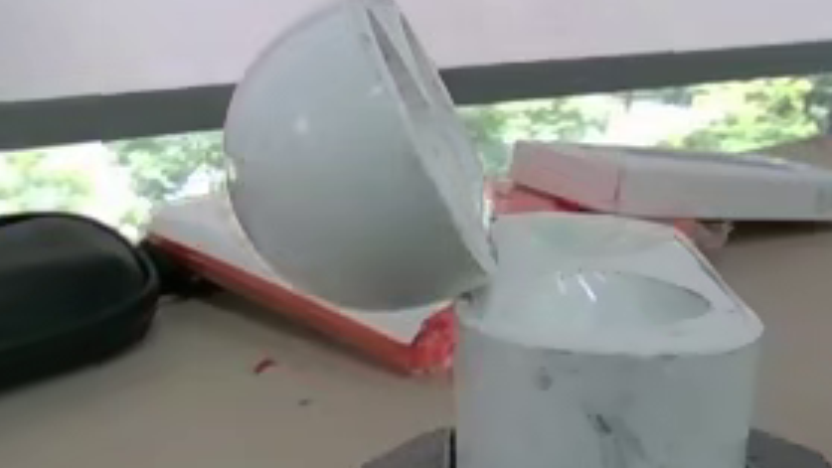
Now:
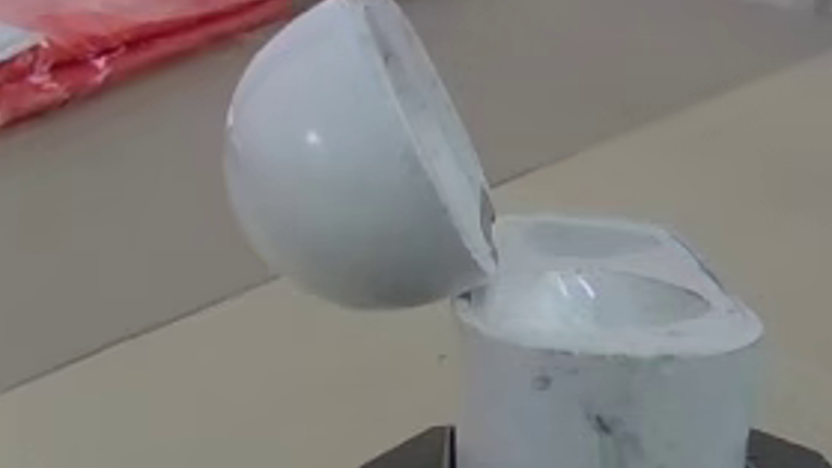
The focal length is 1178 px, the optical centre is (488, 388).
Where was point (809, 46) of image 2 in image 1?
out of view
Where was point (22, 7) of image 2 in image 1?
hidden
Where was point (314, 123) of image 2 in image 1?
moved
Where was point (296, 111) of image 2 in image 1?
moved
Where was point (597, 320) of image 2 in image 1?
moved
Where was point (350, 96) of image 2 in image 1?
moved
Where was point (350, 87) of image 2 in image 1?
moved
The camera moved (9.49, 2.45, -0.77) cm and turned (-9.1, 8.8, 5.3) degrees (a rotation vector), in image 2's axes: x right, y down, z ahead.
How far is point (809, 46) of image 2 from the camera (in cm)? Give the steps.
Same point in image 1: out of view, so can't triangulate
Estimated depth ≈ 51.1 cm
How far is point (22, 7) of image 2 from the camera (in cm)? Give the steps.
Same point in image 1: hidden, so can't triangulate
Estimated depth ≈ 48.0 cm
